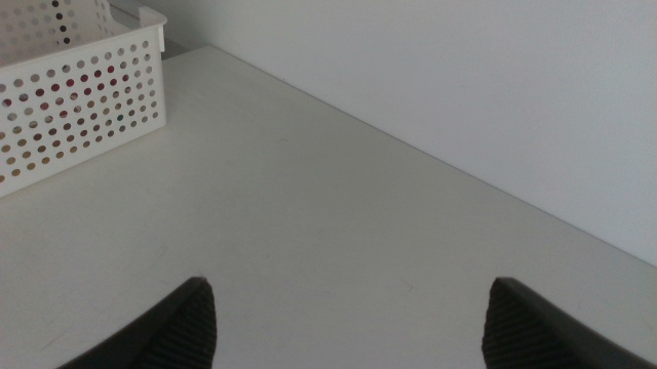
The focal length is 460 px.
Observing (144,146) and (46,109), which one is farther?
(144,146)

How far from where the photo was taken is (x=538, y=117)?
0.513 meters

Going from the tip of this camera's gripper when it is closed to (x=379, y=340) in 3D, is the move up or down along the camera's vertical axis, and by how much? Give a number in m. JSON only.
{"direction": "down", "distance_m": 0.101}

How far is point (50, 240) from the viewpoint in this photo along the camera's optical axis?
454mm

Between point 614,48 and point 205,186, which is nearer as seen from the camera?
point 614,48

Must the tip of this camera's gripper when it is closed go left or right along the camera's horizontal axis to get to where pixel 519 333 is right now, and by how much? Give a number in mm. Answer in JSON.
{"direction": "right", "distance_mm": 35}

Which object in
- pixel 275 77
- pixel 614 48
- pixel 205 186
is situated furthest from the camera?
pixel 275 77

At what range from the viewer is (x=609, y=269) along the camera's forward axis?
495mm

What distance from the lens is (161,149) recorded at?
58.8 centimetres

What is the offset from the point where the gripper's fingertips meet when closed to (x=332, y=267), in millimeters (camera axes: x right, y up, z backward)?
(3, -48, -341)

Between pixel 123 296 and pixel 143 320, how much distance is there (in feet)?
1.164

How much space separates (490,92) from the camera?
533mm

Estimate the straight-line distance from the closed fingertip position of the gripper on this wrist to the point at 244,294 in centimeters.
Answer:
32.2

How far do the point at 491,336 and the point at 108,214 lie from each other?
18.05 inches

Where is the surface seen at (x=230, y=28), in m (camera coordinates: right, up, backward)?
(-0.150, 0.260, -0.761)

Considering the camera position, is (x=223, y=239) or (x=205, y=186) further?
(x=205, y=186)

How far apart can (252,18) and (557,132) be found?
465 millimetres

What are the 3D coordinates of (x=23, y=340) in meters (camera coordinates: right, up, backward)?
(-0.237, -0.123, -0.369)

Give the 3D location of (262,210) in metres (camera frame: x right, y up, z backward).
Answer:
(-0.066, -0.027, -0.515)

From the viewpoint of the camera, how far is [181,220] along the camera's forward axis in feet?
1.613

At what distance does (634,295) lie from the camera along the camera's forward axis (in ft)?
1.533

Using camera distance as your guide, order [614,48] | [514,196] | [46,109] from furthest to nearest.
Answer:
[514,196]
[46,109]
[614,48]

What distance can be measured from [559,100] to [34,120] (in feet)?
1.773

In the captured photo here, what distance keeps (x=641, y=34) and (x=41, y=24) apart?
0.677 meters

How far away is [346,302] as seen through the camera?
1.403ft

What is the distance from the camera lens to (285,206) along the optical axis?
524mm

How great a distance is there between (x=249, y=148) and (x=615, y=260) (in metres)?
0.445
